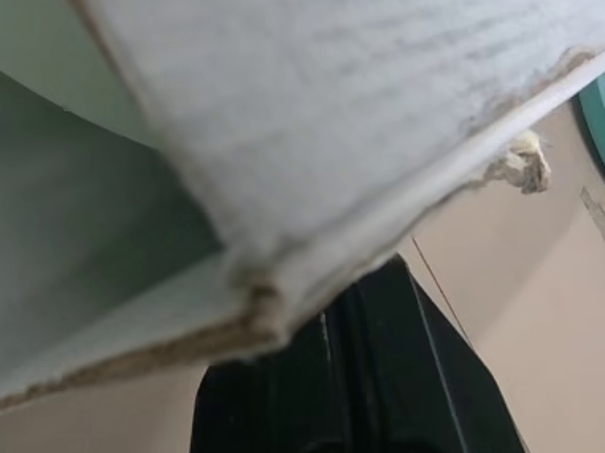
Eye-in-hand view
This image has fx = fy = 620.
The spot at pixel (599,274): more than 50 cm from the lens or not? (yes/no) Answer: No.
the depth at the spot at pixel (294,355)? Round it. Answer: About 7 cm.
Where along the depth axis is the spot at pixel (553,5), counting from the camera? Round it. Answer: About 9 cm.
Which one is farther, camera-wise: the spot at pixel (258,394) or the spot at pixel (505,261)? Answer: The spot at pixel (505,261).
How far from the camera would you say the spot at pixel (283,352) is? Round it. Answer: About 7 cm.
Let me know the depth of the spot at pixel (359,323). Round it. Answer: About 7 cm.
So how far is the spot at pixel (553,5) from the spot at pixel (359,323)? Round it. Answer: About 6 cm.
How far apart are the spot at pixel (599,274) and the spot at pixel (258,394) in real space, point to point? Round it. Answer: About 27 cm.
